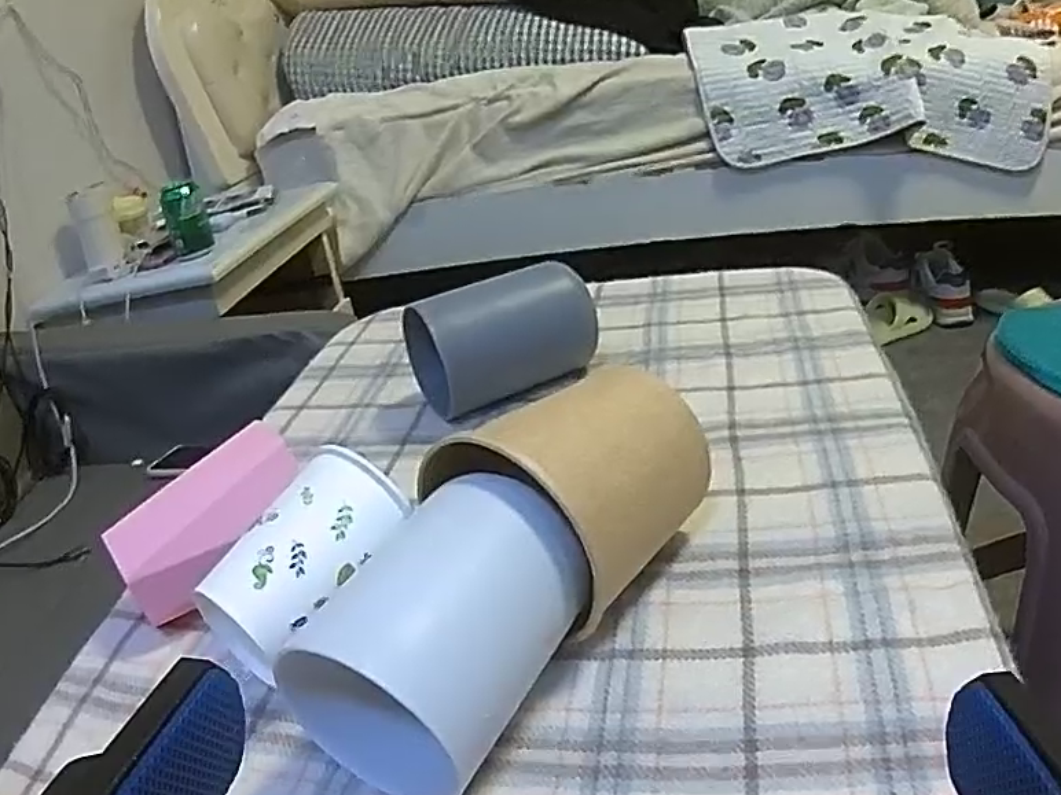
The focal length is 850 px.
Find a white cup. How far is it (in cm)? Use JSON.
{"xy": [419, 665], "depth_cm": 22.7}
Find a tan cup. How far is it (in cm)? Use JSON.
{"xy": [610, 448], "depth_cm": 30.2}
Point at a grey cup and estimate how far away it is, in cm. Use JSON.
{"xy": [503, 337], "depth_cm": 47.1}
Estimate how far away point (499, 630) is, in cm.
25.2
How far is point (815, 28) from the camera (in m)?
1.47
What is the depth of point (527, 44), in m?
1.57
